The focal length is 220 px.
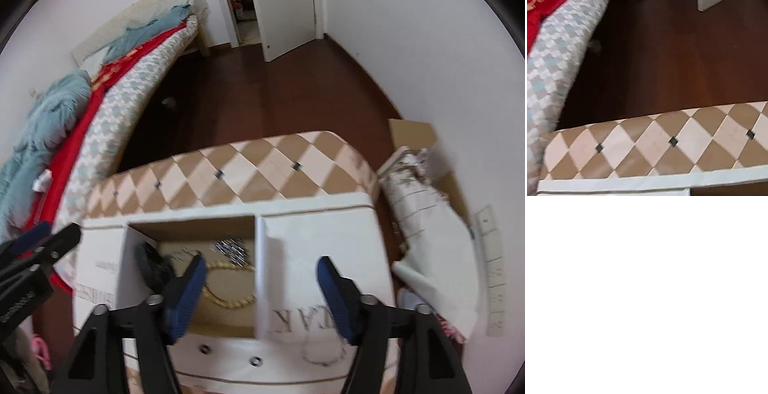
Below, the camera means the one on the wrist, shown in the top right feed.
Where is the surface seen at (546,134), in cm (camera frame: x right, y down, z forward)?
(-22.0, 6.9, 43.8)

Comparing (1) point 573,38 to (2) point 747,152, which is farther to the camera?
(1) point 573,38

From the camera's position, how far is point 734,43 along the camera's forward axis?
4.067ft

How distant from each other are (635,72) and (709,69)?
39.5 cm

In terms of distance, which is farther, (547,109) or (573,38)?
(573,38)

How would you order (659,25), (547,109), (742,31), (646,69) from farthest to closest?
(659,25)
(742,31)
(646,69)
(547,109)

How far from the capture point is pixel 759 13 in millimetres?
1495

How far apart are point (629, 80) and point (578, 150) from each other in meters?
0.814

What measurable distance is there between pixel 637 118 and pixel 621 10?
1.674 metres

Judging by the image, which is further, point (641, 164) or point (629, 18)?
point (629, 18)

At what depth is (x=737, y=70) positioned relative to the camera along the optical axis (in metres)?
1.071

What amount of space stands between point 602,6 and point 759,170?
0.929m

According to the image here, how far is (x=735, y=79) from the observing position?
1.028 meters

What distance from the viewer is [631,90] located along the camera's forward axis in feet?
3.602

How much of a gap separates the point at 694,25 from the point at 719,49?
1.102ft

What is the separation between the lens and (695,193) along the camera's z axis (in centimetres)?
21.6

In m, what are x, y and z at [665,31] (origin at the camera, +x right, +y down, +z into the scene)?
(0.112, -0.451, 1.438)

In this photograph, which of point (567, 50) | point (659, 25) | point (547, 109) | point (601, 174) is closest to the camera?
point (601, 174)

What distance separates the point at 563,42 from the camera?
63.6 centimetres

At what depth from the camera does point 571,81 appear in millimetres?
588

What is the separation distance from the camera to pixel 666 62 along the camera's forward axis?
3.945 feet

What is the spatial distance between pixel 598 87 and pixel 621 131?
2.738 ft

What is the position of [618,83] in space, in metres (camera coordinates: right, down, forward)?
(-0.154, -0.078, 1.154)
